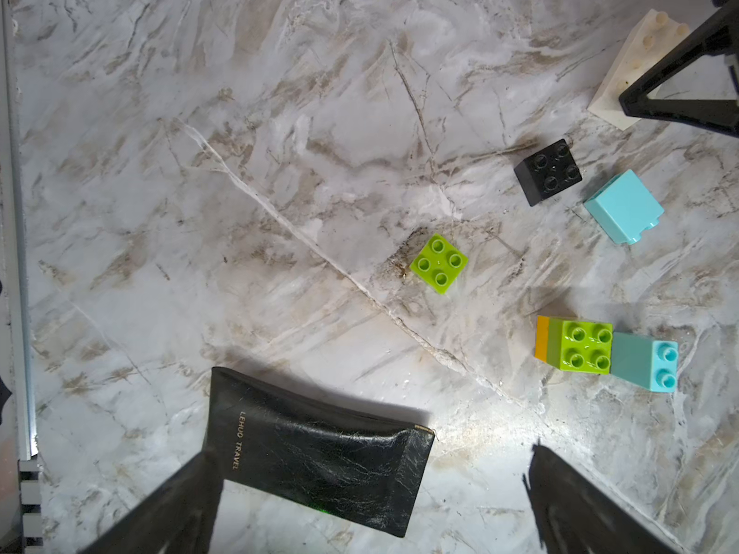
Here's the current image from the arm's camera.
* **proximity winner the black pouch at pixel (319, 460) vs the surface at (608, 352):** the surface at (608, 352)
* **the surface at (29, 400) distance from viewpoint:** 29 cm
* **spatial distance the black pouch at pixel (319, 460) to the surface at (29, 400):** 28 cm
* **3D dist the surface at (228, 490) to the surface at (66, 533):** 15 cm
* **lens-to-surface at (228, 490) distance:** 26 cm
